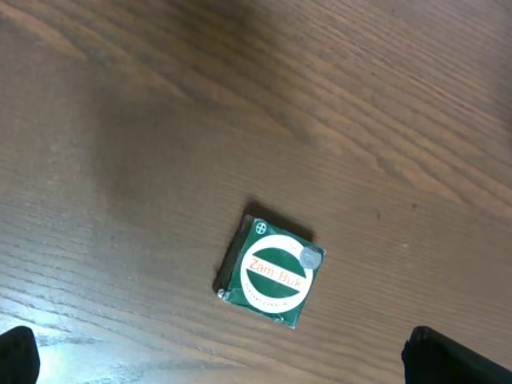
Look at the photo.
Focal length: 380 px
(1) Do you know how wide the dark green box at pixel 274,260 is? No need to be exact.
Solution: approx. 65 mm
(2) How far into the scene is the dark green box at pixel 274,260, counting from the camera? No need to be exact.
Solution: approx. 269 mm
